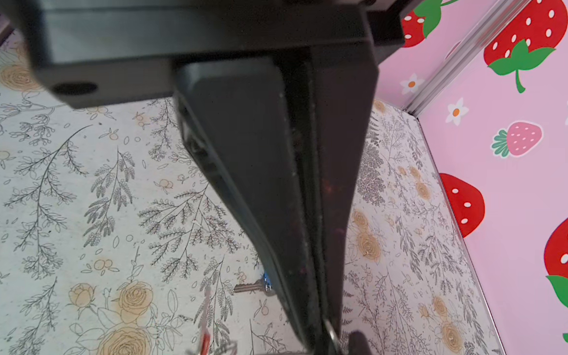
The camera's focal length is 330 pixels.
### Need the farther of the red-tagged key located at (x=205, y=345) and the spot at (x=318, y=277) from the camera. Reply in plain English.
Seen from the camera, of the red-tagged key located at (x=205, y=345) and the spot at (x=318, y=277) the further one is the red-tagged key located at (x=205, y=345).

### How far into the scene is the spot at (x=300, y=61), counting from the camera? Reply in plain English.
From the viewpoint of this photo, the spot at (x=300, y=61) is 8 cm away.

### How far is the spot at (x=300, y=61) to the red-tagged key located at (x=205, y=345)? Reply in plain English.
The actual distance between the spot at (x=300, y=61) and the red-tagged key located at (x=205, y=345) is close to 30 cm.

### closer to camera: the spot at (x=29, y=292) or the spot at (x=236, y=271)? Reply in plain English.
The nearer to the camera, of the spot at (x=29, y=292) and the spot at (x=236, y=271), is the spot at (x=29, y=292).

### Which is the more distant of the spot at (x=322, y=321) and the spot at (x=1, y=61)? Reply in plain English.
For the spot at (x=322, y=321) versus the spot at (x=1, y=61), the deeper object is the spot at (x=1, y=61).

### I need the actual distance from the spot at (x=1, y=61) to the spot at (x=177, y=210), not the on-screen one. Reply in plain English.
Going straight from the spot at (x=1, y=61) to the spot at (x=177, y=210) covers 23 cm.

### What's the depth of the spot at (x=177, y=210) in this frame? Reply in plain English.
The spot at (x=177, y=210) is at a depth of 39 cm.

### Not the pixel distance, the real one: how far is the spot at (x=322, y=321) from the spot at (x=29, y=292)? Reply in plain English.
Measured point to point, the spot at (x=322, y=321) and the spot at (x=29, y=292) are 29 cm apart.

